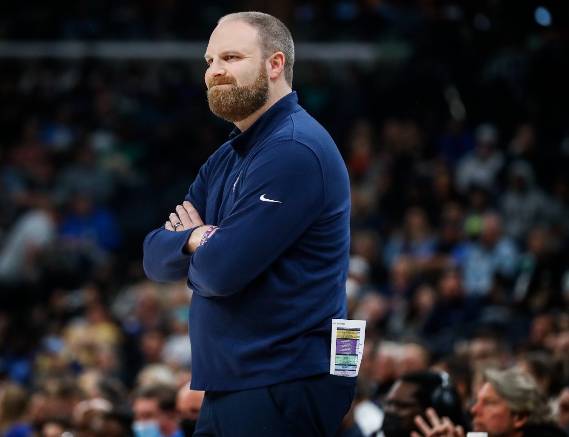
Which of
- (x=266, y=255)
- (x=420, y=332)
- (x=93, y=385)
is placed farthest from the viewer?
(x=420, y=332)

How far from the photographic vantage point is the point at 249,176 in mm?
4734

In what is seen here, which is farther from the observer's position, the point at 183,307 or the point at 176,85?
the point at 176,85

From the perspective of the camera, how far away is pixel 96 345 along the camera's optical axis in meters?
15.7

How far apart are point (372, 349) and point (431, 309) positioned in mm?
1593

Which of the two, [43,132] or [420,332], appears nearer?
[420,332]

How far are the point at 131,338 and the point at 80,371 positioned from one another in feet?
5.03

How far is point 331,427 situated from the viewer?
4777 mm

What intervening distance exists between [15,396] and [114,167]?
32.9ft

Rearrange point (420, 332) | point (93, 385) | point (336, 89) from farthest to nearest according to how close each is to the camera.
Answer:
point (336, 89), point (420, 332), point (93, 385)

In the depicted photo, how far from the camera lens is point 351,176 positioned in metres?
19.3

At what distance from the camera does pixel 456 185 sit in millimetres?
18234

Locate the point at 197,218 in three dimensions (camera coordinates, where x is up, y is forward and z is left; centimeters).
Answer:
(0, 525, 26)

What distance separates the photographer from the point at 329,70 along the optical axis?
23.2m

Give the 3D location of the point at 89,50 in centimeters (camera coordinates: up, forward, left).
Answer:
(235, 2455, 273)

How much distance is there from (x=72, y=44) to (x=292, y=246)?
20.4 meters

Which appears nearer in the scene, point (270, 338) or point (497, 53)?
point (270, 338)

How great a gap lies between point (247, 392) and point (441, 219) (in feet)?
42.9

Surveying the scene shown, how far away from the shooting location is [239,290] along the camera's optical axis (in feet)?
15.0

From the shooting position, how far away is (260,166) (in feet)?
15.5

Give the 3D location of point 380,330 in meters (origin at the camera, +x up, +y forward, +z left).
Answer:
(-0.97, 15.18, -0.83)

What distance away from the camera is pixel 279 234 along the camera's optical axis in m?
4.57

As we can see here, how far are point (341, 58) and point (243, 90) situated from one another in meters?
18.3
